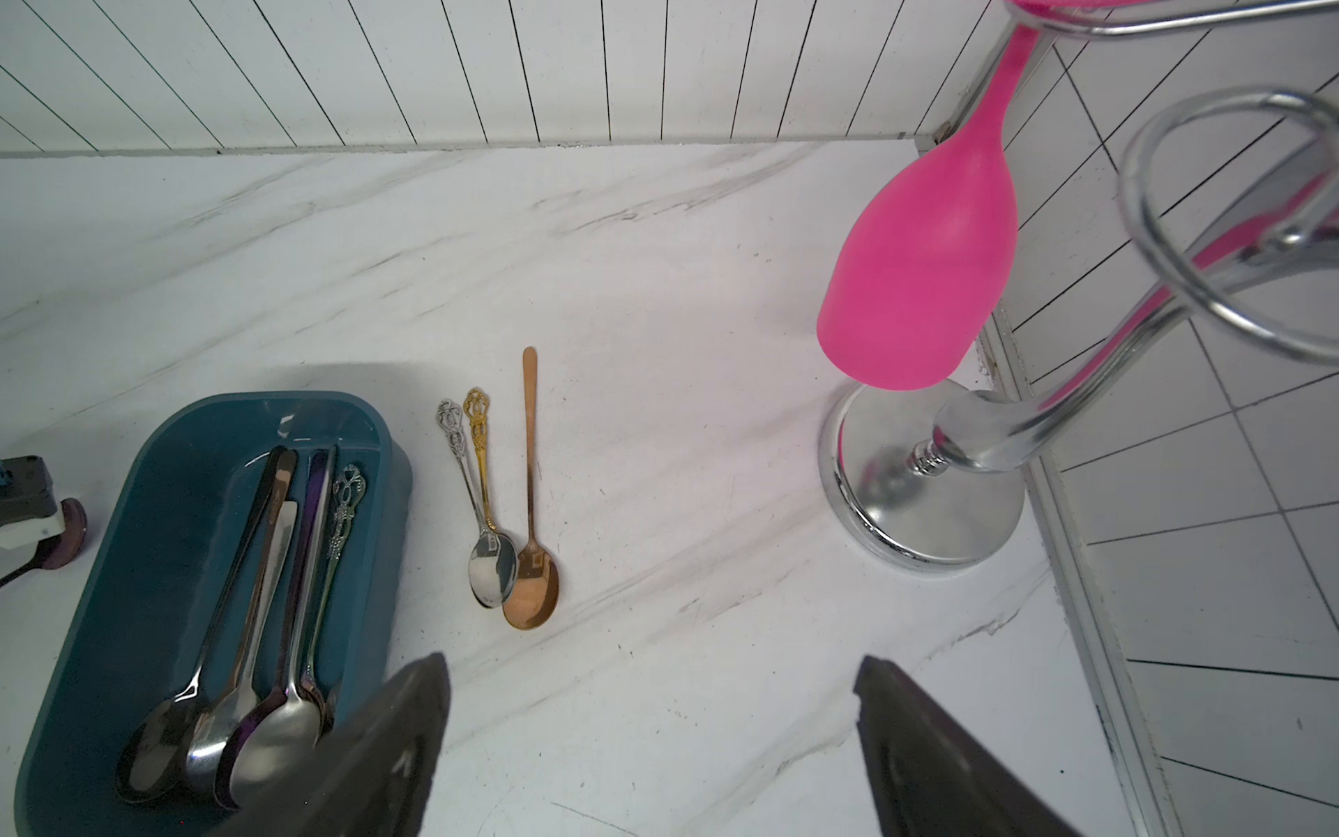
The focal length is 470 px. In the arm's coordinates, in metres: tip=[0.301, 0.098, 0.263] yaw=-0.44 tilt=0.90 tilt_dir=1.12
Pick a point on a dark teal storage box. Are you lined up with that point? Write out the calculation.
Dark teal storage box: at (174, 530)
Where the gripper would land, going straight down: (645, 661)
Error right in the image ≈ -0.322 m
Error up in the image ≈ 0.072 m
Image right, in the arm's axes = (cos(yaw), sin(yaw)) = (cos(-0.44), sin(-0.44)) = (0.905, -0.426)
Image up, in the arm's axes = (-sin(yaw), cos(yaw)) = (0.426, 0.905)
Move = error right * image right + error up * image up = -0.322 * (0.905, -0.426) + 0.072 * (0.426, 0.905) = (-0.261, 0.202) m
New position = tip + move = (0.301, 0.098) + (-0.261, 0.202) = (0.040, 0.300) m
Length of the move = sqrt((-0.261)^2 + 0.202^2) = 0.330 m
Lined up (within 0.02 m)? 0.330 >= 0.02, so no
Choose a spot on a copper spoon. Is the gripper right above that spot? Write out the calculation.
Copper spoon: at (532, 602)
Where the gripper would land, going straight down: (645, 661)
Error right in the image ≈ -0.076 m
Error up in the image ≈ 0.032 m
Image right, in the arm's axes = (cos(yaw), sin(yaw)) = (cos(-0.44), sin(-0.44)) = (0.905, -0.426)
Image up, in the arm's axes = (-sin(yaw), cos(yaw)) = (0.426, 0.905)
Move = error right * image right + error up * image up = -0.076 * (0.905, -0.426) + 0.032 * (0.426, 0.905) = (-0.055, 0.061) m
New position = tip + move = (0.301, 0.098) + (-0.055, 0.061) = (0.246, 0.159) m
Length of the move = sqrt((-0.055)^2 + 0.061^2) = 0.082 m
Lined up (within 0.02 m)? 0.082 >= 0.02, so no
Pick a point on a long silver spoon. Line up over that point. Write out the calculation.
Long silver spoon: at (160, 739)
Where the gripper would land, going straight down: (645, 661)
Error right in the image ≈ -0.294 m
Error up in the image ≈ -0.043 m
Image right, in the arm's axes = (cos(yaw), sin(yaw)) = (cos(-0.44), sin(-0.44)) = (0.905, -0.426)
Image up, in the arm's axes = (-sin(yaw), cos(yaw)) = (0.426, 0.905)
Move = error right * image right + error up * image up = -0.294 * (0.905, -0.426) + (-0.043) * (0.426, 0.905) = (-0.284, 0.086) m
New position = tip + move = (0.301, 0.098) + (-0.284, 0.086) = (0.017, 0.184) m
Length of the move = sqrt((-0.284)^2 + 0.086^2) = 0.297 m
Lined up before the move (within 0.02 m)? 0.297 >= 0.02, so no
